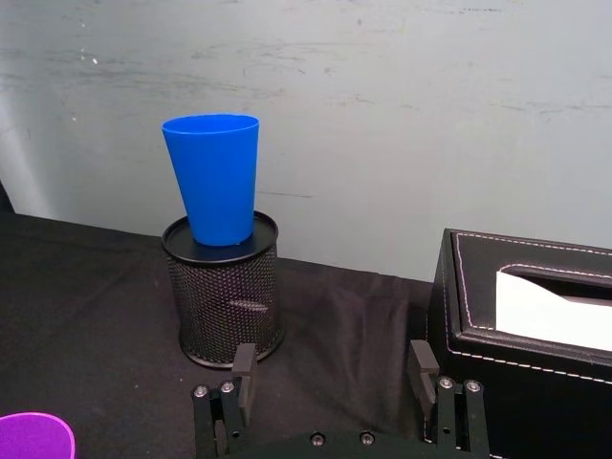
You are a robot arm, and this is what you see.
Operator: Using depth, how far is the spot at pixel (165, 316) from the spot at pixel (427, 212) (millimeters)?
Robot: In the real scene, the spot at pixel (165, 316) and the spot at pixel (427, 212) are separated by 500 mm, point to point.
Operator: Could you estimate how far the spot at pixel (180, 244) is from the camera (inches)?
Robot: The spot at pixel (180, 244) sits 10.4 in from the camera.
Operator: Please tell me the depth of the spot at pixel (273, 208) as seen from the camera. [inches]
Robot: The estimated depth of the spot at pixel (273, 208) from the camera is 29.9 in.
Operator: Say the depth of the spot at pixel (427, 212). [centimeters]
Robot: The distance between the lens and the spot at pixel (427, 212) is 68.2 cm.
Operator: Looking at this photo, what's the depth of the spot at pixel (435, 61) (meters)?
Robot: The spot at pixel (435, 61) appears at a camera distance of 0.568 m.
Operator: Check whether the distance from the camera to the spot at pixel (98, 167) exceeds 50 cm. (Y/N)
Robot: Y
